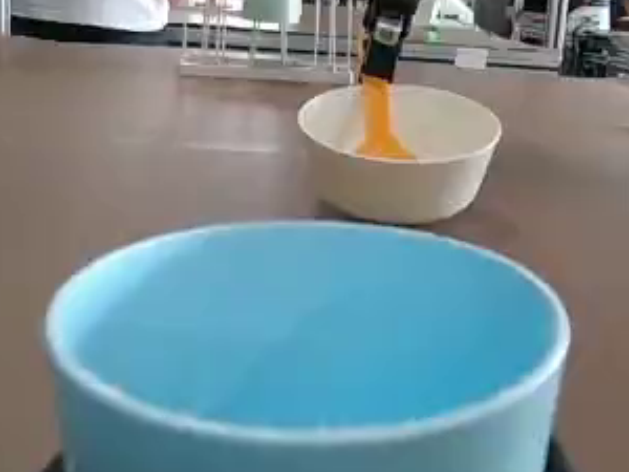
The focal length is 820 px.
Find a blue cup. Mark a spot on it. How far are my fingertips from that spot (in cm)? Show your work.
Where the fingertips would meet: at (325, 424), depth ≈ 15.6 cm
Blue cup: at (307, 410), depth ≈ 14.9 cm
Forward = object depth − fingertip depth = 14.9 − 15.6 = -0.7 cm
Right of the fingertips ≈ -0.3 cm
Down from the fingertips ≈ -0.5 cm
Straight-line distance = √(forward² + right² + down²) = √((-0.7)² + (-0.3)² + (-0.5)²) = 0.9 cm
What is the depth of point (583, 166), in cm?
65.8
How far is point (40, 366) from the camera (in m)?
0.27
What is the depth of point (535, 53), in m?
2.11
